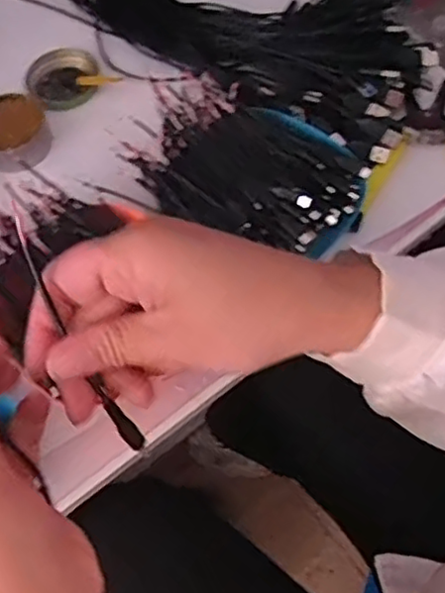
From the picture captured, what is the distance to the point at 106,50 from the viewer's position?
23.24 inches

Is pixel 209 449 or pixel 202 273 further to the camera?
pixel 209 449

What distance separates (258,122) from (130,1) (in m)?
0.206

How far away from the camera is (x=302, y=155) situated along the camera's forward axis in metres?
0.497

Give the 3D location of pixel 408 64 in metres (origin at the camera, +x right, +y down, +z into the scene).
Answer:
(0.152, -0.190, 0.535)

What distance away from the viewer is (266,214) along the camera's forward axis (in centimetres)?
47.3

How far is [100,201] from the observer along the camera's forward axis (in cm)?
48.2

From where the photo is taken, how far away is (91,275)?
27.2 centimetres

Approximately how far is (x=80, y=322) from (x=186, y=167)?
0.227 m

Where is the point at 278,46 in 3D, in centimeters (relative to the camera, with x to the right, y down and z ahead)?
(4.7, -21.0, 54.2)

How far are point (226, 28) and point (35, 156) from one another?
19.9 cm

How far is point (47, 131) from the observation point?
54.8cm

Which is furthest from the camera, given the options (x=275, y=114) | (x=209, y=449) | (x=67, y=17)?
(x=209, y=449)

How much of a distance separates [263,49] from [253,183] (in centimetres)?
13.8

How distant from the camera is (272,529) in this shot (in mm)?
897

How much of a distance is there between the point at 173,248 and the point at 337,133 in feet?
0.968

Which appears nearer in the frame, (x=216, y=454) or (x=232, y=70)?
(x=232, y=70)

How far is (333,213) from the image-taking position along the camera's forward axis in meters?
0.489

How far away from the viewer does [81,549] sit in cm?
27.4

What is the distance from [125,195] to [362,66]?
0.721ft

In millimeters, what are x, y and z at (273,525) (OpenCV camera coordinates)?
(67, 305, 898)

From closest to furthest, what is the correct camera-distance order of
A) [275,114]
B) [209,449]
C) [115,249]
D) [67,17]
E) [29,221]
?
[115,249]
[29,221]
[275,114]
[67,17]
[209,449]

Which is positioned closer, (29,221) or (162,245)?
(162,245)
